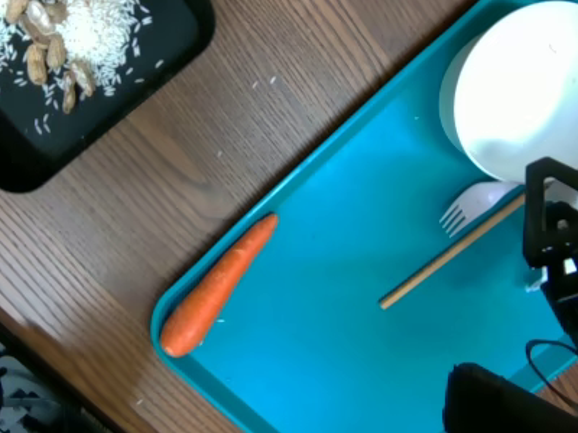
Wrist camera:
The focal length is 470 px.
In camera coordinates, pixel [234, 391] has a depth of 16 inches.
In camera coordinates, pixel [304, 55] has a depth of 14 inches.
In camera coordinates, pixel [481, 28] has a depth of 14 inches.
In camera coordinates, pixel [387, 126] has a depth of 15 inches.
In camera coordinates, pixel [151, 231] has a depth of 14 inches.
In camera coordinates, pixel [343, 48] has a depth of 14 inches.
